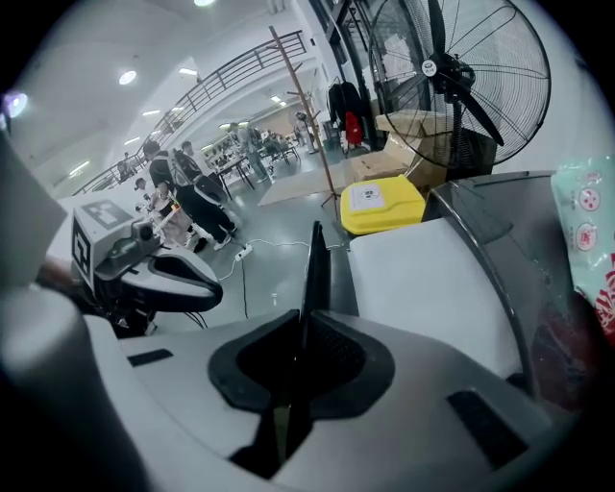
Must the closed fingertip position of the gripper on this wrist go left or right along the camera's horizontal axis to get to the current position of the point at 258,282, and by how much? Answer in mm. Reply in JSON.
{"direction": "left", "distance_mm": 438}

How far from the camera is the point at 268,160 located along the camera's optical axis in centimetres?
368.6

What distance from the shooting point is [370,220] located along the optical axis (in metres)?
0.554

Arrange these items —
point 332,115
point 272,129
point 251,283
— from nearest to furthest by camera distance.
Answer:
point 251,283, point 332,115, point 272,129

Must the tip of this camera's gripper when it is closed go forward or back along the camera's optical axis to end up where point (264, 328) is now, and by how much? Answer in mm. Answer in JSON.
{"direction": "back", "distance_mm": 35}

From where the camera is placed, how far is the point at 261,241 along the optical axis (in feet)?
5.487

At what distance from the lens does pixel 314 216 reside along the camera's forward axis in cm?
165.2

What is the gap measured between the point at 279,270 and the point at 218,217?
1.257 meters

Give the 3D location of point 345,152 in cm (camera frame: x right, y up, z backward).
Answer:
(80.6, 184.0, -269.5)

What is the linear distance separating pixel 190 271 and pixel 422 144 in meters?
1.269

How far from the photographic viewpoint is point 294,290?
1.096 metres

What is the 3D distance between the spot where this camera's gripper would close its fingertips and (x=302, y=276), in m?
1.085

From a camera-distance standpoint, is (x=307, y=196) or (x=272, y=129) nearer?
(x=307, y=196)

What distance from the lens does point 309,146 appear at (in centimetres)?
380.3

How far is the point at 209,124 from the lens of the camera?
128.38 inches

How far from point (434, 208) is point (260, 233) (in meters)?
1.817

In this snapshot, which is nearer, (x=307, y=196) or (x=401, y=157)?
(x=401, y=157)

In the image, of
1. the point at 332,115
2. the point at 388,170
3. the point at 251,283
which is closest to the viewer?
the point at 388,170

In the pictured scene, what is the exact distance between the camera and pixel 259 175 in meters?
3.436

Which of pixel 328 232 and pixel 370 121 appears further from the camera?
pixel 370 121

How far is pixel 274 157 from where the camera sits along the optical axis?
3785mm

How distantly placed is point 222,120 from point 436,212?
5490 mm

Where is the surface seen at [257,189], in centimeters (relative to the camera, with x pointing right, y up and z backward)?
(-111.0, 114.0, -305.4)

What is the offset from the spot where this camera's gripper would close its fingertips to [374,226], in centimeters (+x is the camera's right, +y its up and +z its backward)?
(27.5, 11.0, -43.7)

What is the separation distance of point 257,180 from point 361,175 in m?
3.297

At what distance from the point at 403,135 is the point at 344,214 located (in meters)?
0.918

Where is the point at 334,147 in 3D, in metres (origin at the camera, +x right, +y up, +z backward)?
(0.752, 2.490, -3.451)
